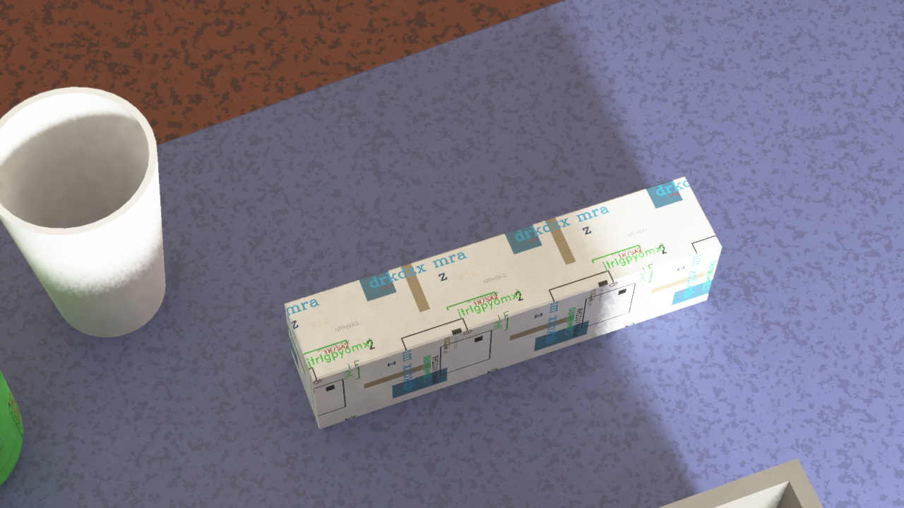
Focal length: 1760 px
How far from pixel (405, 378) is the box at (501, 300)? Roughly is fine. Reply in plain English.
Roughly 5 cm.
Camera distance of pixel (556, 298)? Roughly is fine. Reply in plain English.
Depth: 72 cm.
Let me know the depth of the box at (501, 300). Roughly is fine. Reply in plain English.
Looks like 72 cm.
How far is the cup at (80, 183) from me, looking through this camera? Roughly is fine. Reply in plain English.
75 cm, roughly.
